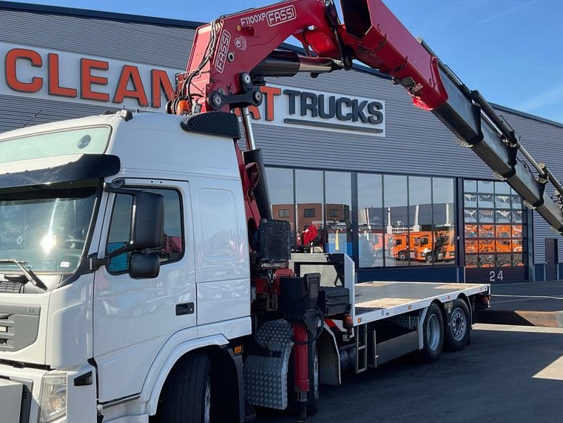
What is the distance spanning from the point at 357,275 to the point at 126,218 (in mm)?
17785

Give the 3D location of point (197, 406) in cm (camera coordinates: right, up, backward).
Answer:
(-71, -163, -477)

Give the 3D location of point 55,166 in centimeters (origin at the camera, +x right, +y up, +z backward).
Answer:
(-170, 34, -429)

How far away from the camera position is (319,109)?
68.9 ft

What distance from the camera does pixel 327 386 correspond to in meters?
8.26

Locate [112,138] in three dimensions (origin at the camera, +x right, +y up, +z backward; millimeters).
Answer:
(-1307, 561, -4460)

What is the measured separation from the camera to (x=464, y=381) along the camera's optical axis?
27.5ft

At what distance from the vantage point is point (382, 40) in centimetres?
758

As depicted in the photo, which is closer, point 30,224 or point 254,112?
point 30,224

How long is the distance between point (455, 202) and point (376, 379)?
60.6 ft

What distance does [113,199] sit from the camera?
432cm

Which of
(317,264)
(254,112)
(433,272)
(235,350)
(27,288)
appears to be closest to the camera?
(27,288)

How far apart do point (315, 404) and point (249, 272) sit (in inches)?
78.0

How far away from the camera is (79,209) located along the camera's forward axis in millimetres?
4242

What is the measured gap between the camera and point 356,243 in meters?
21.8

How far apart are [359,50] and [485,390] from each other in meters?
4.86

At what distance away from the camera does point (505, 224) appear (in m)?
28.5

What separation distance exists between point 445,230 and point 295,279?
20342 mm

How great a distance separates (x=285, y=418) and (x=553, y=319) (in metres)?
6.38

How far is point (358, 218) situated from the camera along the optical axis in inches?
862

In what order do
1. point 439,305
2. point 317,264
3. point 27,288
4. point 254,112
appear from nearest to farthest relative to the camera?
point 27,288
point 317,264
point 439,305
point 254,112

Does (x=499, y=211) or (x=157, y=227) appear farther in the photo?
(x=499, y=211)

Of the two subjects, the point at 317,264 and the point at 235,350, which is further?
the point at 317,264
